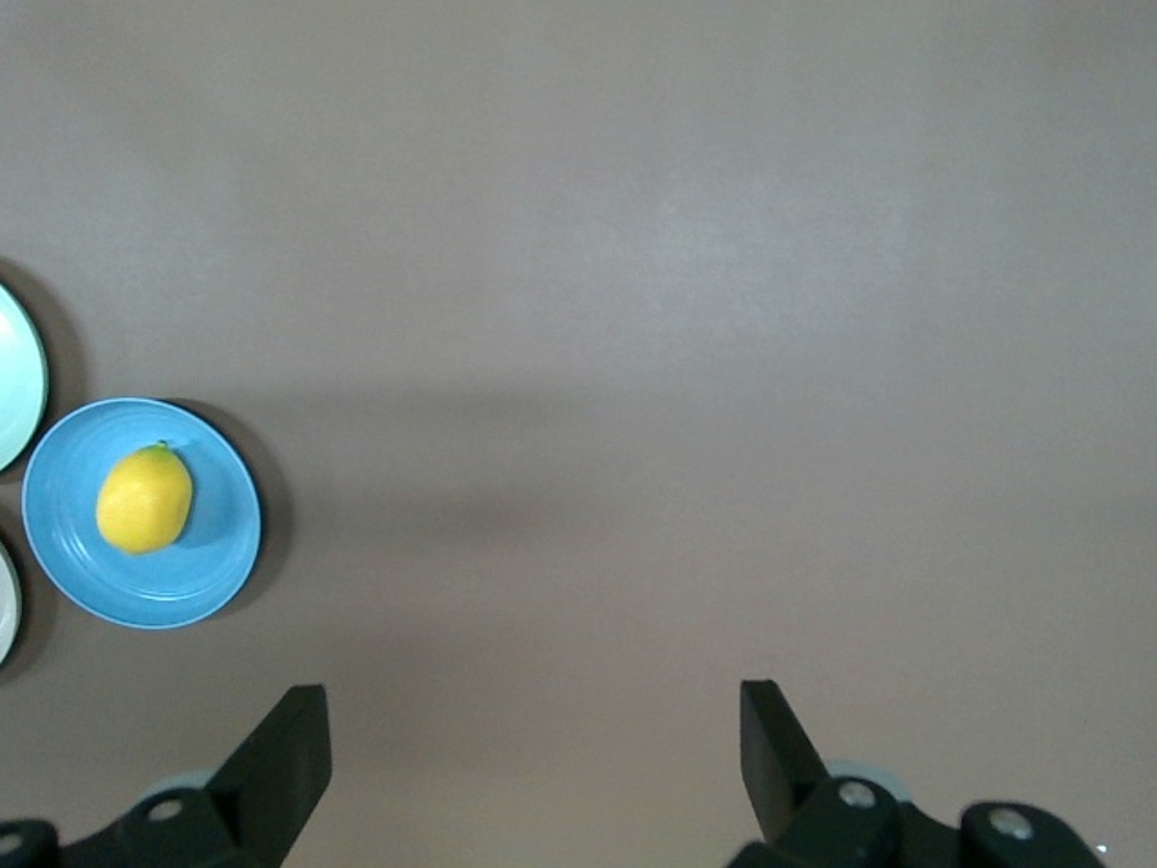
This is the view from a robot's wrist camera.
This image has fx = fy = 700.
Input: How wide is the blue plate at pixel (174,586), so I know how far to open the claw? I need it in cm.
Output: 19.3
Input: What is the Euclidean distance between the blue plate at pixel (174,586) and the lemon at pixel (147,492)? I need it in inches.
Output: 4.3
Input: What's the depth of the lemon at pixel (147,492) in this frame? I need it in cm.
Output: 53.3
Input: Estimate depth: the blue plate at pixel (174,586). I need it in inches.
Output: 23.5
